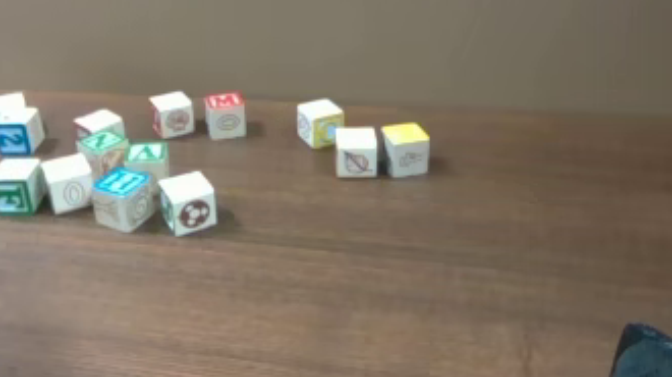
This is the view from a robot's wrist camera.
Q: Right or left: which direction should I push the cat cube at x=125, y=192 to close its gap with the photo's centre line?
a. left b. right
A: b
Q: Starting from the middle of the photo, should the arm slide right or left to avoid the cat cube at x=125, y=192?
a. left b. right
A: b
Q: If the pale cube at x=66, y=172 were pushed directly away from the centre of the photo, which way would it move in the image, left or right?
a. left b. right
A: a
